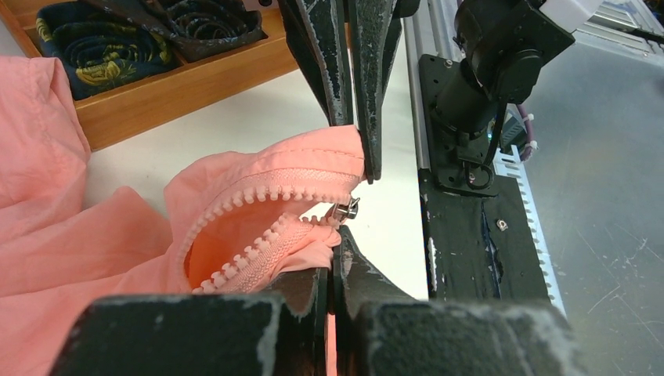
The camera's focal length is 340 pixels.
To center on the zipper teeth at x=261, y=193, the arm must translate left.
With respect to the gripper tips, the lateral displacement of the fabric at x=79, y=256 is 14 centimetres to the left.
